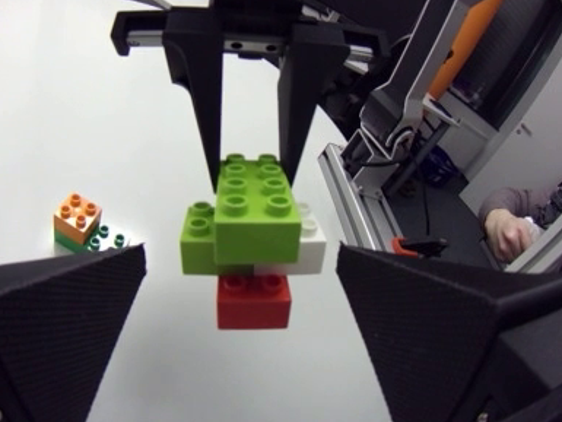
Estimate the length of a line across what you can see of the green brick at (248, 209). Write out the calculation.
True span ≈ 2.9 cm
Endpoints: (215, 209), (297, 209)
Span in pixels = 297 - 215 = 82 px
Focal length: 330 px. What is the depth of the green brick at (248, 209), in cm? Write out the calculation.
Depth = focal length * true span / span in pixels = 330 * 2.9 / 82 = 11.7 cm
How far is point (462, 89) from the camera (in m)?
2.719
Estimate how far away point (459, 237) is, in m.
2.177
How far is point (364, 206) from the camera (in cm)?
45.1
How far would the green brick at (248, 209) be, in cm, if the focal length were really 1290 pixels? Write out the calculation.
Depth = focal length * true span / span in pixels = 1290 * 2.9 / 82 = 45.6 cm
